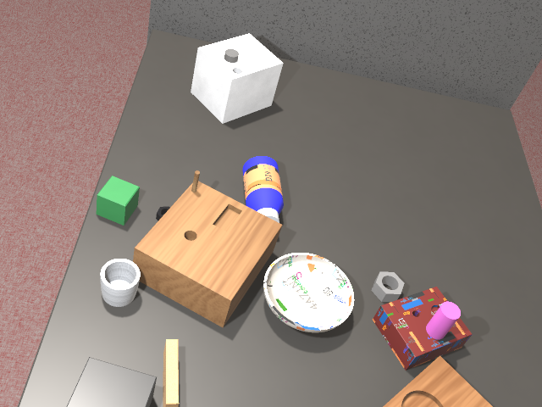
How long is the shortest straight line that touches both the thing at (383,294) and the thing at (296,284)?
4.3 cm
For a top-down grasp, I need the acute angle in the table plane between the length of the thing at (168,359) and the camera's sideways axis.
84 degrees
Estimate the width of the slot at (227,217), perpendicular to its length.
1.8 cm
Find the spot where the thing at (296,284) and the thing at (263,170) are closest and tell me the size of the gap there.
5.0 cm
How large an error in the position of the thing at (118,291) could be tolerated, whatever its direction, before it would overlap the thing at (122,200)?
7.5 cm
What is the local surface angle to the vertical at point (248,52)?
90 degrees
